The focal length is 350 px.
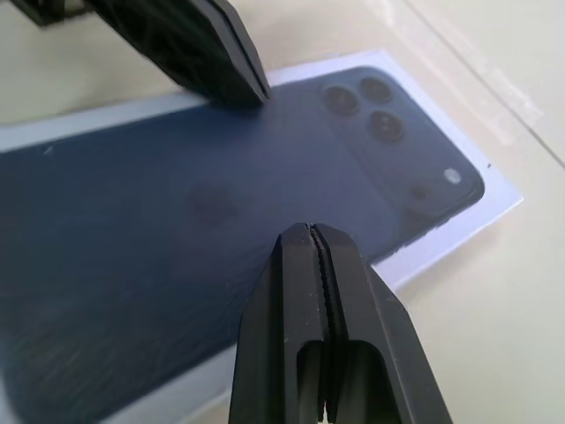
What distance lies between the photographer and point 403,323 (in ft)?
0.210

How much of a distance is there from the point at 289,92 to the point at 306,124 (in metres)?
0.018

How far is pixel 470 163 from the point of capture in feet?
0.505

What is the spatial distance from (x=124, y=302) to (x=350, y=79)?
0.122 meters

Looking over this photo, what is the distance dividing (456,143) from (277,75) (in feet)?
0.287

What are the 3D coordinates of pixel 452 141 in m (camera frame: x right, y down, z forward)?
(0.080, -0.032, 0.158)

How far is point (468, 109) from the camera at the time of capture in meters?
0.201

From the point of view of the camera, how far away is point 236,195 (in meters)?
0.106

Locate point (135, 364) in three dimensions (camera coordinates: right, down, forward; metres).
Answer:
(-0.032, 0.034, 0.078)

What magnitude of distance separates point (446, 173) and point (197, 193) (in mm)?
106

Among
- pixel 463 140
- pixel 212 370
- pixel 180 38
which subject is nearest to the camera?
pixel 212 370

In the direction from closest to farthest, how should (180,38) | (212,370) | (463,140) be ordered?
(212,370), (180,38), (463,140)

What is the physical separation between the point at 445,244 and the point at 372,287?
2.47 inches

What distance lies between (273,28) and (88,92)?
0.339 ft

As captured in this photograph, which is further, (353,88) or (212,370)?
(353,88)

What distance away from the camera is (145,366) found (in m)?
0.078

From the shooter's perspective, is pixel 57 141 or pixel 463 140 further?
pixel 463 140

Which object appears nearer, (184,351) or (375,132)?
(184,351)

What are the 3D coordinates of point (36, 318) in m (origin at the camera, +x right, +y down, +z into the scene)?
(-0.055, 0.024, 0.078)

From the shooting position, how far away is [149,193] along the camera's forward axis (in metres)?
0.099

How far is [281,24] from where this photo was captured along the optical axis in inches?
7.59

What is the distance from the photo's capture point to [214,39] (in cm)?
11.1

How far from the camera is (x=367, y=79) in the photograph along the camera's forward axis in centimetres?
15.0
